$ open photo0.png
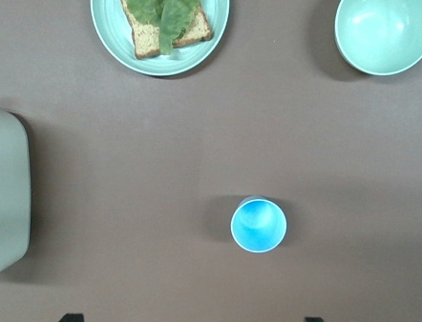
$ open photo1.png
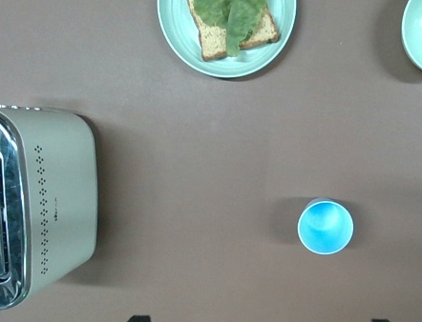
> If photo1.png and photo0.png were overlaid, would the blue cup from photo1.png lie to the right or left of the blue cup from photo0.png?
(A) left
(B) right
(B)
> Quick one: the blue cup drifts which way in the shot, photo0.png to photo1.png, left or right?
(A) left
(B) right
(B)
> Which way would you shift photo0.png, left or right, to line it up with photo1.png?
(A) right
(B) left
(A)
